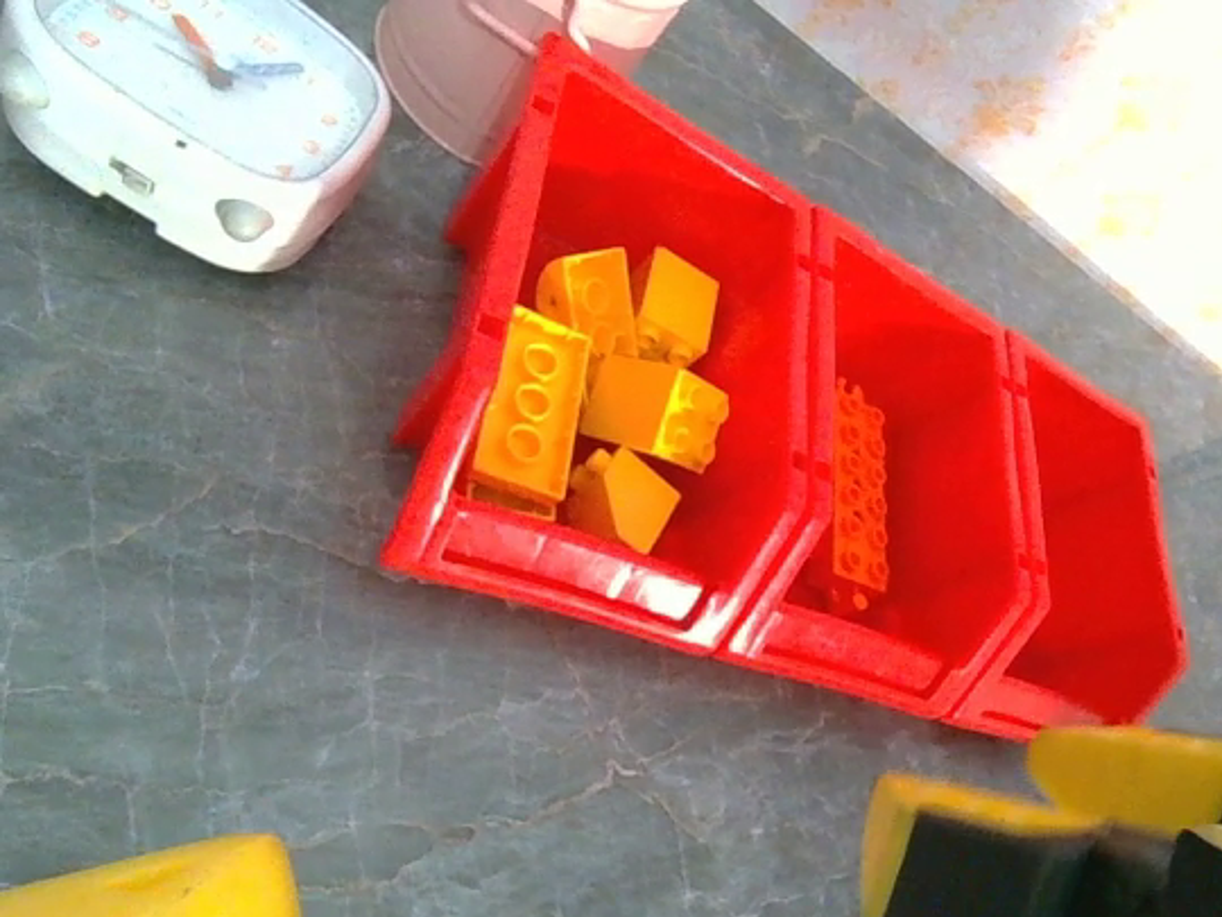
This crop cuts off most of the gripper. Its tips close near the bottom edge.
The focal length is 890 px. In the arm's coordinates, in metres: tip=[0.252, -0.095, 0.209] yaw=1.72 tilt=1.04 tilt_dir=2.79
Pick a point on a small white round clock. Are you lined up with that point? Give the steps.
Small white round clock: at (229, 118)
Where the gripper would land if it went straight down: (272, 907)
Gap right in the image: about -0.060 m
Gap up in the image: about 0.219 m
Image right, in the arm's axes = (cos(yaw), sin(yaw)) = (cos(1.72), sin(1.72)) = (-0.149, 0.989)
Image up, in the arm's axes = (-sin(yaw), cos(yaw)) = (-0.989, -0.149)
Move = gap right * image right + gap up * image up = -0.060 * (-0.149, 0.989) + 0.219 * (-0.989, -0.149) = (-0.208, -0.092) m
Target = tip + move = (0.252, -0.095) + (-0.208, -0.092) = (0.044, -0.187) m
Length of the move = sqrt((-0.208)^2 + (-0.092)^2) = 0.227 m
Lined up (within 0.02 m)? 0.227 >= 0.02, so no
